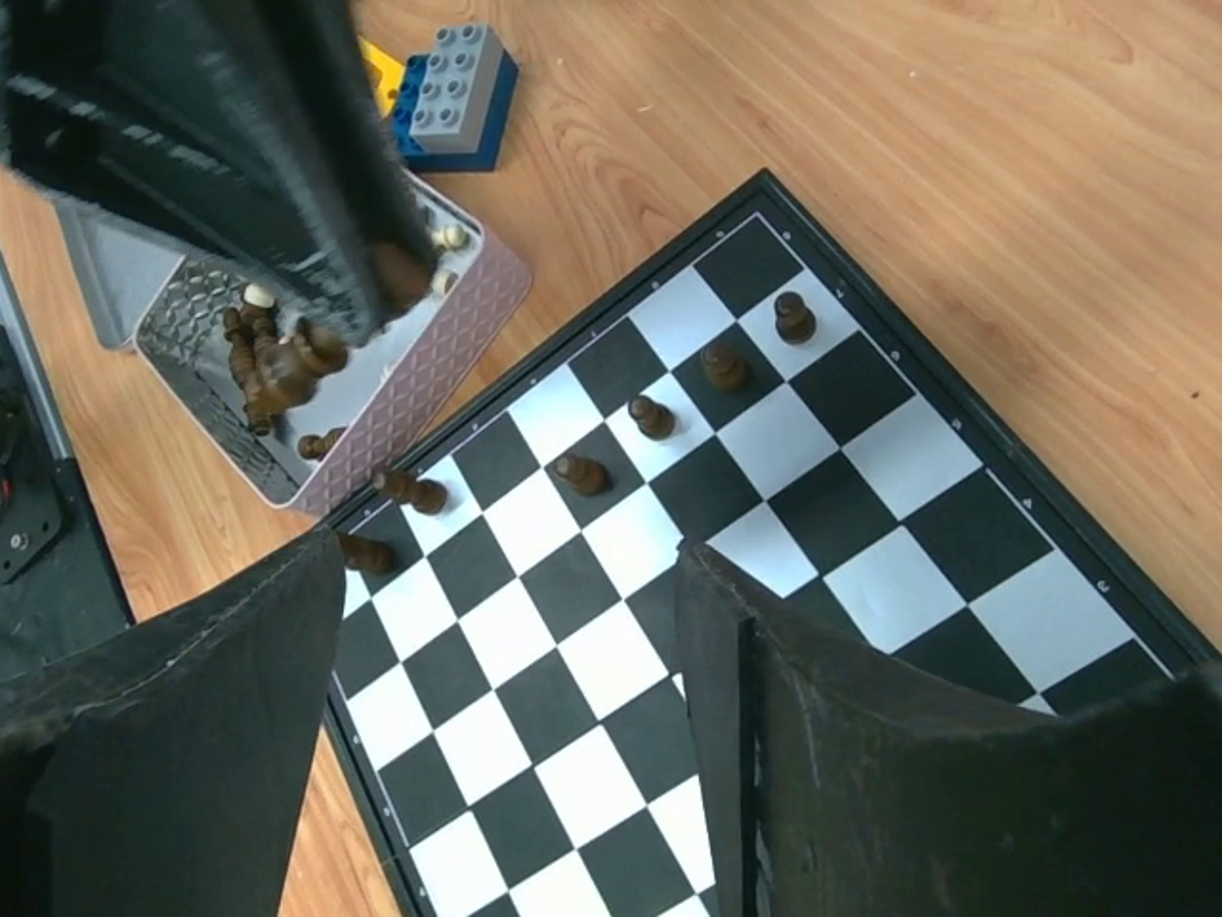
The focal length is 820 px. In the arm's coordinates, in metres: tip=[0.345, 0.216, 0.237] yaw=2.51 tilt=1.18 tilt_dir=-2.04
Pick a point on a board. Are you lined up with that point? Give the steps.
Board: at (846, 472)
Going straight down, the gripper lands at: (723, 628)
Gap right in the image ≈ 0.056 m
Gap up in the image ≈ 0.056 m
Image right, in the arm's axes = (cos(yaw), sin(yaw)) = (cos(2.51), sin(2.51)) = (-0.807, 0.590)
Image up, in the arm's axes = (-sin(yaw), cos(yaw)) = (-0.590, -0.807)
Move = gap right × image right + gap up × image up = 0.056 × (-0.807, 0.590) + 0.056 × (-0.590, -0.807) = (-0.078, -0.012) m
Target = tip + move = (0.345, 0.216) + (-0.078, -0.012) = (0.267, 0.204) m
Distance to move = √((-0.078)² + (-0.012)²) = 0.079 m
Lined up (within 0.02 m)? 0.079 ≥ 0.02, so no
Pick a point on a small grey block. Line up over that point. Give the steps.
Small grey block: at (464, 58)
Going straight down, the gripper lands at: (723, 628)
Gap right in the image ≈ -0.104 m
Gap up in the image ≈ 0.288 m
Image right, in the arm's axes = (cos(yaw), sin(yaw)) = (cos(2.51), sin(2.51)) = (-0.807, 0.590)
Image up, in the arm's axes = (-sin(yaw), cos(yaw)) = (-0.590, -0.807)
Move = gap right × image right + gap up × image up = -0.104 × (-0.807, 0.590) + 0.288 × (-0.590, -0.807) = (-0.086, -0.294) m
Target = tip + move = (0.345, 0.216) + (-0.086, -0.294) = (0.259, -0.078) m
Distance to move = √((-0.086)² + (-0.294)²) = 0.306 m
Already lined up (within 0.02 m)? 0.306 ≥ 0.02, so no
